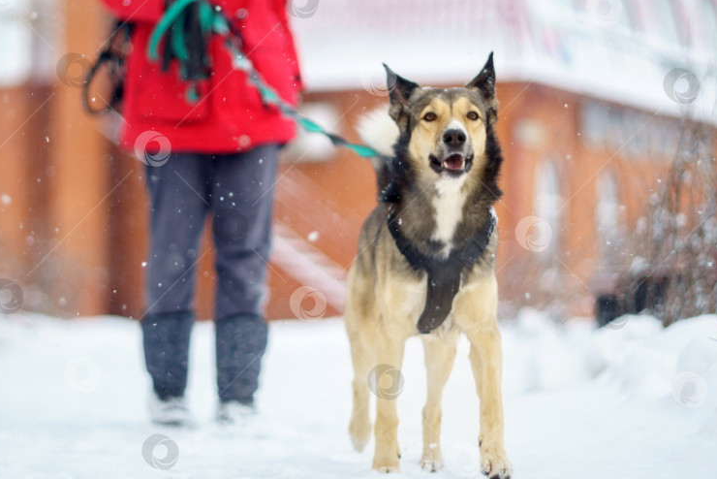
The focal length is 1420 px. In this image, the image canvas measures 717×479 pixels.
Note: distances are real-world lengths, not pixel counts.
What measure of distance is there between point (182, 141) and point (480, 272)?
187 centimetres

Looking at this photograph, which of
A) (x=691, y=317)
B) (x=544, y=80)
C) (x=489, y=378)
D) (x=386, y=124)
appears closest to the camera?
(x=489, y=378)

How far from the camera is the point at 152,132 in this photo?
20.1ft

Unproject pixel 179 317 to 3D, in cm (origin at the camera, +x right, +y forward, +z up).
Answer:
(-79, 627, -34)

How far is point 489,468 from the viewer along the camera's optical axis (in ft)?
13.7

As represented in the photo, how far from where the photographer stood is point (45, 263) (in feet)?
64.3

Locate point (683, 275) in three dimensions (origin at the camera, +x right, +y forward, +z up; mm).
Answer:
(1657, 7256, -185)

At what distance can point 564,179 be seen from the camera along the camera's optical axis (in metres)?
14.6

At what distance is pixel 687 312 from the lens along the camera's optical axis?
7.13m

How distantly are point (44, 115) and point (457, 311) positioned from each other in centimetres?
1893

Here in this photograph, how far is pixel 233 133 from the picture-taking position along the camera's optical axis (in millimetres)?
6070

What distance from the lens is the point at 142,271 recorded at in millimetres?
21385

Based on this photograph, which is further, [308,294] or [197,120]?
[308,294]

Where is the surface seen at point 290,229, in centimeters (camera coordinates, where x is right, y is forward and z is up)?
(-107, 2227, 16)

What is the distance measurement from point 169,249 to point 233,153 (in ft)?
1.65

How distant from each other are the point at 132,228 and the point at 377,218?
56.4 ft

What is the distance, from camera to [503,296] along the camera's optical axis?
11.9 metres

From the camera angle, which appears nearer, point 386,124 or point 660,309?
point 386,124

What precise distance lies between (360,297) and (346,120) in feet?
50.2

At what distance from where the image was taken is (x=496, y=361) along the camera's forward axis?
4568mm

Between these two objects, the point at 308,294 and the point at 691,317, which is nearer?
the point at 691,317

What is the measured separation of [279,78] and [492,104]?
58.6 inches

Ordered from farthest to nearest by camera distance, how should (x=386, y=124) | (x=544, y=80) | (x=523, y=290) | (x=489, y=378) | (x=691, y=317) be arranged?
(x=544, y=80), (x=523, y=290), (x=691, y=317), (x=386, y=124), (x=489, y=378)
